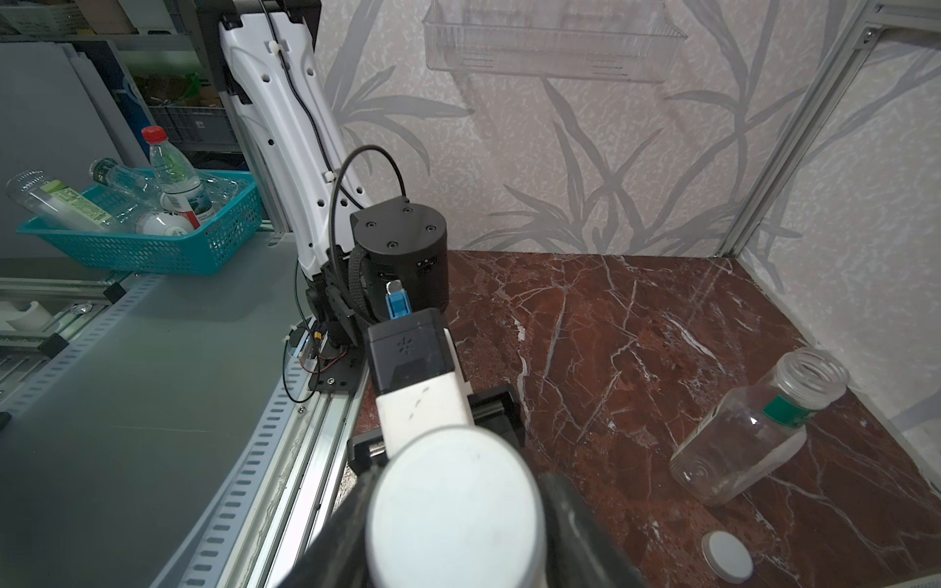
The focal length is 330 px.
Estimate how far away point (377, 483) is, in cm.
7.9
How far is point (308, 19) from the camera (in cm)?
27.4
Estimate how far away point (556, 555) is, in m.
0.074
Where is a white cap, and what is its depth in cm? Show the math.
Position in the image: (456, 529)
Endpoints: (369, 507), (541, 507)
Apparent size = 541 - 369 = 172 px
True size ~ 3.8 cm
Distance = focal length * true size / apparent size = 330 * 3.8 / 172 = 7.3 cm
